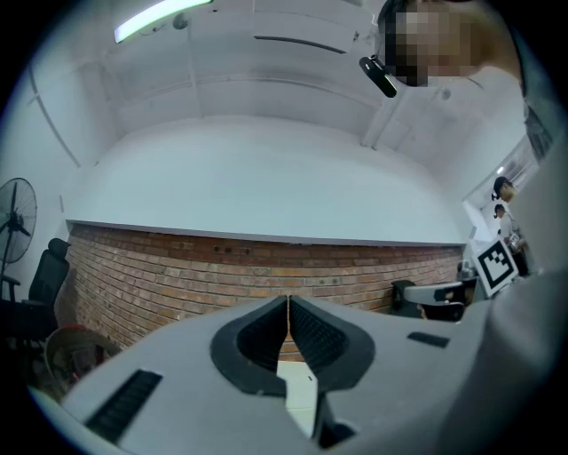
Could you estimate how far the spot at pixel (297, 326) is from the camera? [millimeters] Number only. 90
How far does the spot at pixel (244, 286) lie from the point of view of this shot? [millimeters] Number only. 673
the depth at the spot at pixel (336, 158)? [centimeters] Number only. 113
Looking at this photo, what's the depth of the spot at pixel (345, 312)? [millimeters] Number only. 71
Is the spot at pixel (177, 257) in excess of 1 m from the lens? Nope.
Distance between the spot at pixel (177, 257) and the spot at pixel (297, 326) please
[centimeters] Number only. 90
